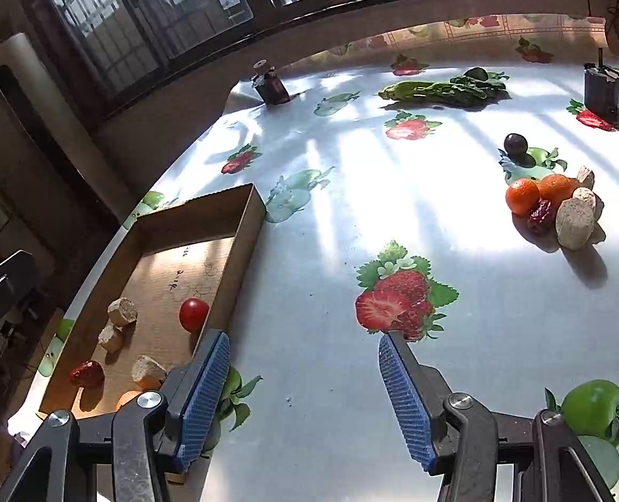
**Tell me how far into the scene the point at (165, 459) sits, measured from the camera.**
60 mm

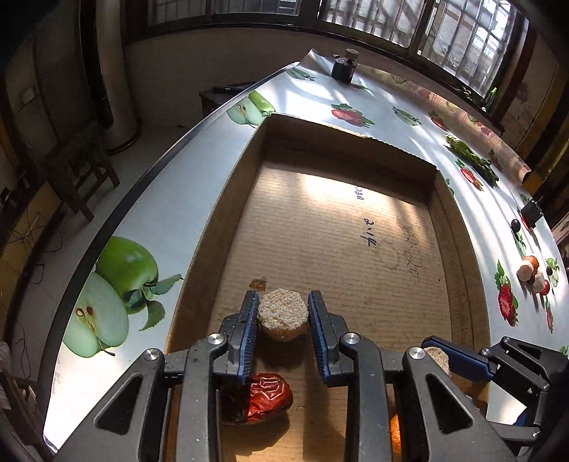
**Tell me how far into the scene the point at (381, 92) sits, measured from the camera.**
440 mm

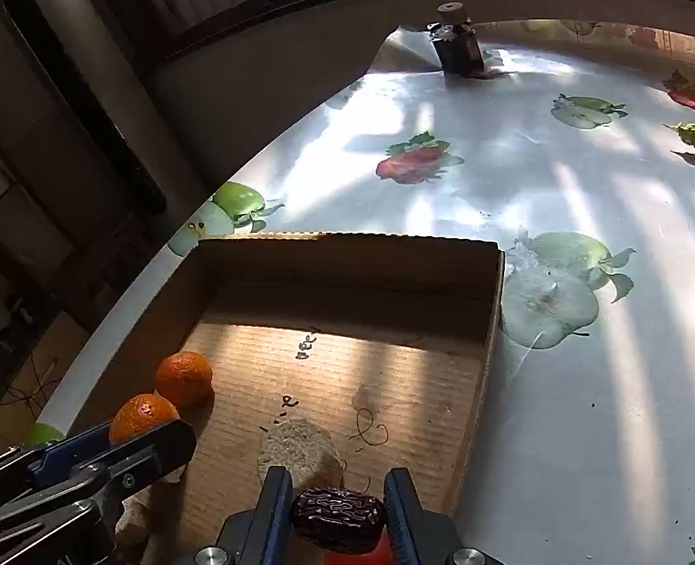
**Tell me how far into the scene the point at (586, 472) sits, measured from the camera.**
132 mm

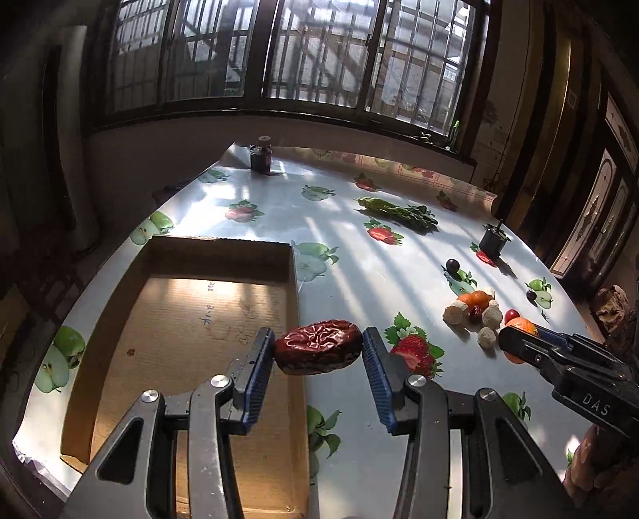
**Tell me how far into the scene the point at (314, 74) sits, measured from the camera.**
1042 mm

